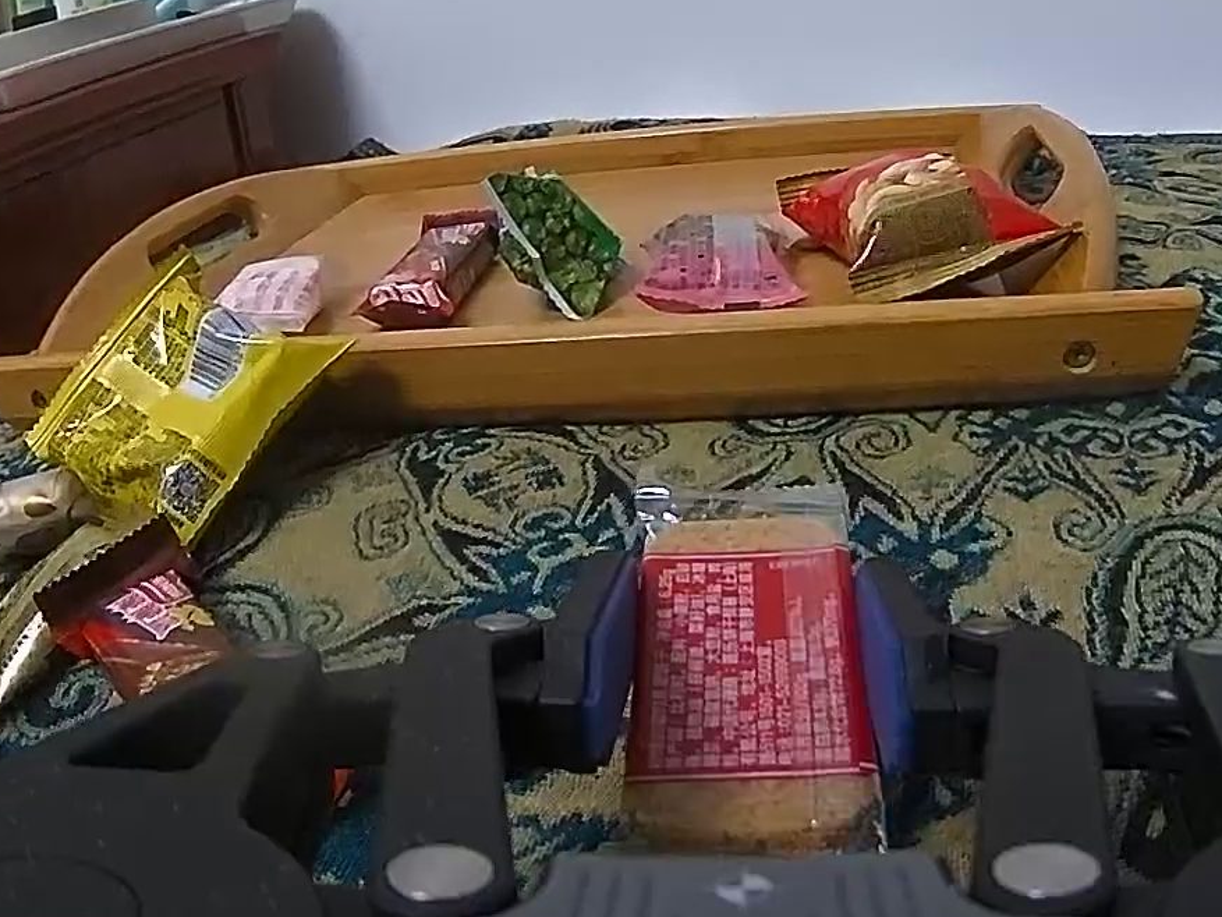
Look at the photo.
What's the physical length of the green packet at (562, 250)? (Unit: meters)
0.051
I'm curious how wide the green packet at (562, 250) is. (Unit: meters)
0.030
How far from the camera would you say the green packet at (562, 250) is? (Unit: meters)
0.310
